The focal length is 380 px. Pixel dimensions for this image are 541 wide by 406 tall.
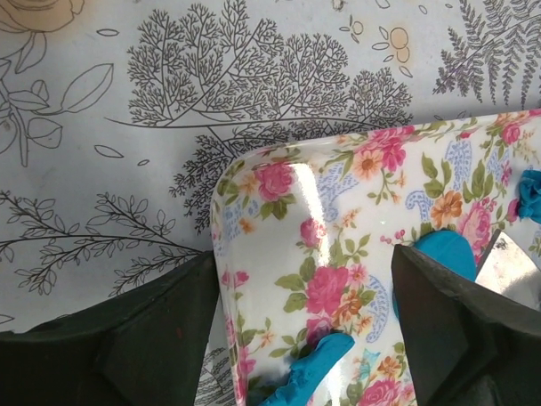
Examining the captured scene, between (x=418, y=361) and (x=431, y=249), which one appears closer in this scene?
(x=418, y=361)

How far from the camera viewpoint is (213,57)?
14.1 cm

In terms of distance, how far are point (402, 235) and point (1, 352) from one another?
177 millimetres

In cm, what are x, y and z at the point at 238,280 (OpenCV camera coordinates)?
(-1.2, 3.1, 15.8)

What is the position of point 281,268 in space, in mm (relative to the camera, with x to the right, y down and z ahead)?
(5, 28, 166)

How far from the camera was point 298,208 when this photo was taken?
164mm

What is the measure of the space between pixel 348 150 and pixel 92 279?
0.112 metres

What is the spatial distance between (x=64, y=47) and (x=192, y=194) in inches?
2.37

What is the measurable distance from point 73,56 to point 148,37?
0.023m

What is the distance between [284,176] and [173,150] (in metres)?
0.044

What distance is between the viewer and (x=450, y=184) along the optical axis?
0.663 feet

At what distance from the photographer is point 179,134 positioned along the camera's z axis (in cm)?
14.1

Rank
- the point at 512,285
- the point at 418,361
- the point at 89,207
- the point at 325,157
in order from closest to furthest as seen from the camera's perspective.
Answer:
the point at 418,361
the point at 89,207
the point at 325,157
the point at 512,285

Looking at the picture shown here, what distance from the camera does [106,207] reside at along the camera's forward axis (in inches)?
5.34

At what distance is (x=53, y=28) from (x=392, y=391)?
232 millimetres

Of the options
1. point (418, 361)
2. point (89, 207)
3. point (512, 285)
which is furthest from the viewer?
point (512, 285)

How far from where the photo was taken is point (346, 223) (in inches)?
6.95

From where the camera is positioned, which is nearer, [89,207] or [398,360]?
[89,207]

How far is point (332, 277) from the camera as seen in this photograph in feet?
0.587

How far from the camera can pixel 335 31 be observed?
15.9 cm

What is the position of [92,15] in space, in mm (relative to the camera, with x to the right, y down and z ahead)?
(-54, -58, 123)

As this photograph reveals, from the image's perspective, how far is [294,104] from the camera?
0.158 metres

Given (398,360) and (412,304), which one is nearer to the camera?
(412,304)
